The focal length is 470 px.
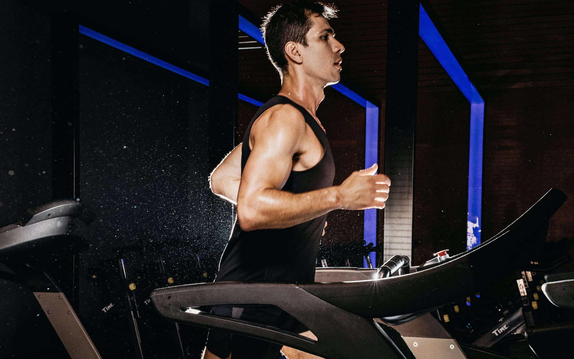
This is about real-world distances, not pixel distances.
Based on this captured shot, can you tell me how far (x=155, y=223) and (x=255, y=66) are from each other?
289 cm

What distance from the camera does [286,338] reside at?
2.96ft

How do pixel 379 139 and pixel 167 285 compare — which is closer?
pixel 167 285

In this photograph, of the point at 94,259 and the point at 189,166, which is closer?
the point at 94,259

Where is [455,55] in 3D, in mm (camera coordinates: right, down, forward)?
(1673, -1224, 4680)

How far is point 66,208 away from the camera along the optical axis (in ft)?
4.65

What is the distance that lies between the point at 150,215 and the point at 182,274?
94 centimetres

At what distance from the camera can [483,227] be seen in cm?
786

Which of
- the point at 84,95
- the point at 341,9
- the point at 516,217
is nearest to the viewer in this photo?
the point at 84,95

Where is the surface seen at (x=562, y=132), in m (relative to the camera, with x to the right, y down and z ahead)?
(4.37, -0.75, 7.50)

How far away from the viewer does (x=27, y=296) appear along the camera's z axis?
371 centimetres

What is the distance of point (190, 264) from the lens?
467 centimetres

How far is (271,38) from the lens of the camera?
1.50 metres

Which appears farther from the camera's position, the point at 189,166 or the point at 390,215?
the point at 189,166

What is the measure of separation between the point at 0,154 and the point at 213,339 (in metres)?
3.06

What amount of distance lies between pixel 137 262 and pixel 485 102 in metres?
6.14

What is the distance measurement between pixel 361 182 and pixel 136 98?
4.42m

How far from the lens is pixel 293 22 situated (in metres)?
1.44

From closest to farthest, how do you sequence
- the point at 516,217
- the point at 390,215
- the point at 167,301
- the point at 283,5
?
the point at 167,301 → the point at 283,5 → the point at 390,215 → the point at 516,217

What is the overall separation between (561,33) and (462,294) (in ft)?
19.7

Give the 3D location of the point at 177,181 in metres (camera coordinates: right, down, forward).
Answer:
(-1.33, 0.02, 5.71)

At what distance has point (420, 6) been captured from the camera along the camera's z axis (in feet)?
8.80

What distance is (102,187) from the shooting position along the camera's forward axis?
4.47 meters
